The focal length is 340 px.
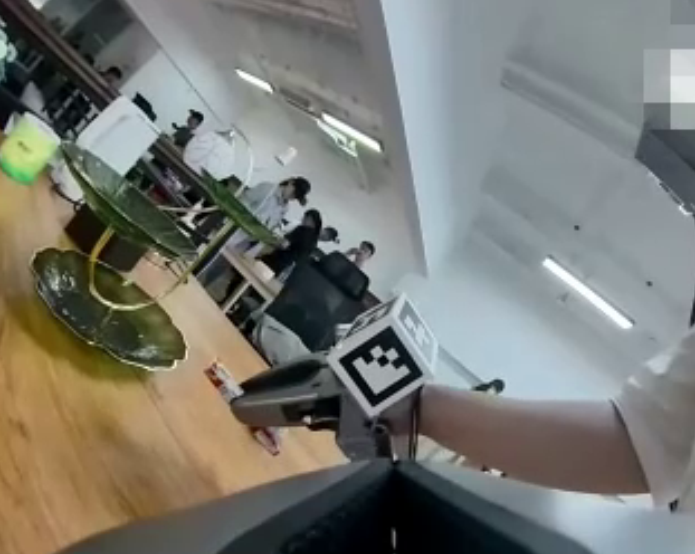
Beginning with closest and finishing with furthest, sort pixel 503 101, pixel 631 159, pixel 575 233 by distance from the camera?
pixel 631 159 < pixel 503 101 < pixel 575 233

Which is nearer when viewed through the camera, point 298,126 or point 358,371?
point 358,371

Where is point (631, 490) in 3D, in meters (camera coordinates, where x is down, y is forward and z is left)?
(0.215, 0.234, -0.283)

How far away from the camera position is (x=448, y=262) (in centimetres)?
496.8

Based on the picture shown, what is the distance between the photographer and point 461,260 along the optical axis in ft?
16.162

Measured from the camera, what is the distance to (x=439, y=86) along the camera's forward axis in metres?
2.192

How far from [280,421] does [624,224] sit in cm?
386.6

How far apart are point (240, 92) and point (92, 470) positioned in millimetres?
7433

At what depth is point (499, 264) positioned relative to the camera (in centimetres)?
475.2

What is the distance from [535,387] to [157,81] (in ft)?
26.132

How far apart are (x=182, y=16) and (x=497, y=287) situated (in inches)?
270.43

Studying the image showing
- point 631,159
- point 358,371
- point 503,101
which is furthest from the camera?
point 503,101

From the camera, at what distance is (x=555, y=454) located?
261mm

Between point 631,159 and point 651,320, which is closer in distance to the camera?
point 631,159

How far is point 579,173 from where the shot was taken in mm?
2845

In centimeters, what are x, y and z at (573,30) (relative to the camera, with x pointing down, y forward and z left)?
(-188.6, 189.6, -161.8)

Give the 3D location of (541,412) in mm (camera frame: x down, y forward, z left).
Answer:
(131, 280, -187)

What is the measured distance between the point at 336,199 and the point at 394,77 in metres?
3.766

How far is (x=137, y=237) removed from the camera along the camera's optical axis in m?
0.327

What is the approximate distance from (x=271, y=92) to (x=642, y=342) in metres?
7.418

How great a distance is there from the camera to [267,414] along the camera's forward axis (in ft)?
0.972

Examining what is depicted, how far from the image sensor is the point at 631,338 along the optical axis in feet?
12.487

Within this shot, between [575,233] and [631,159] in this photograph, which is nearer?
[631,159]
